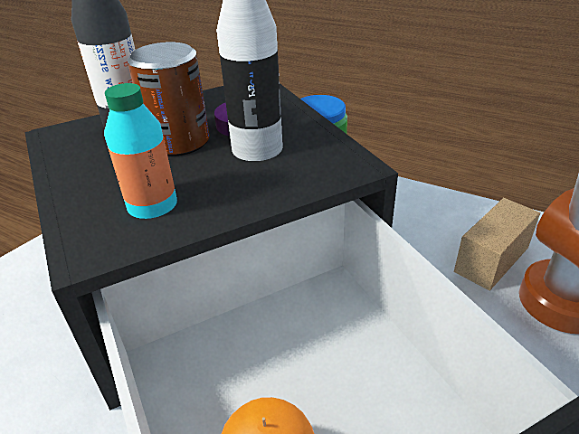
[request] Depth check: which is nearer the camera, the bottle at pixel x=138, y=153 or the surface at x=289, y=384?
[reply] Closer: the bottle at pixel x=138, y=153
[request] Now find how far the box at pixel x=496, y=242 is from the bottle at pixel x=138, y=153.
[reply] Roughly 432 mm in a straight line.
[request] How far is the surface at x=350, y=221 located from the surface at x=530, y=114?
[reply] Roughly 2123 mm in a straight line.
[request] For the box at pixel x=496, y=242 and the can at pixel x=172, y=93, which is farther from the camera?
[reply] The box lies farther out.
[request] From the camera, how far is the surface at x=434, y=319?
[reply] 483 mm, roughly.
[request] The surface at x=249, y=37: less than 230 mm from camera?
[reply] no
